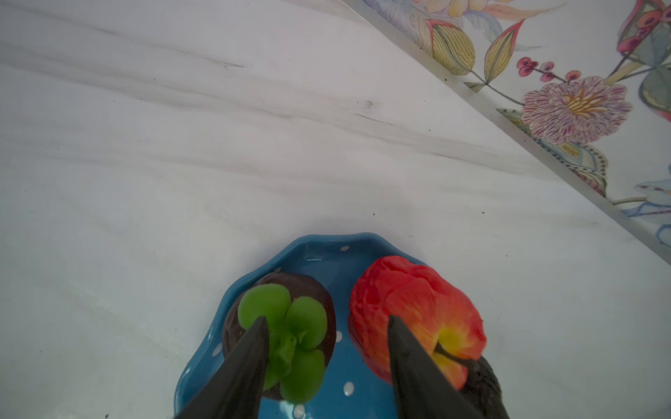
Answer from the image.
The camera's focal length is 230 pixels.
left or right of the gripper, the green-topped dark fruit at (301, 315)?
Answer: Left.
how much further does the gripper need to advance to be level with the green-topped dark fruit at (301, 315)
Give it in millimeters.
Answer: 11 mm.
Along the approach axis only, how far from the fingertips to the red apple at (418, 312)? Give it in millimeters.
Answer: 17 mm.
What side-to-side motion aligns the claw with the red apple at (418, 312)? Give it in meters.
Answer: Right by 0.043 m.
